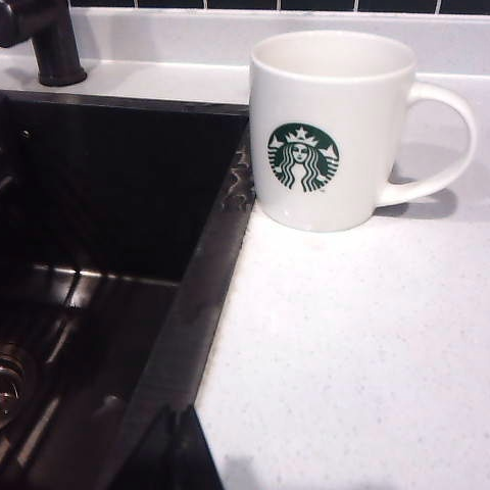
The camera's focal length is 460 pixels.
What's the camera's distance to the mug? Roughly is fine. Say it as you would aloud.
twenty-three centimetres
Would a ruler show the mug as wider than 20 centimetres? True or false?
false
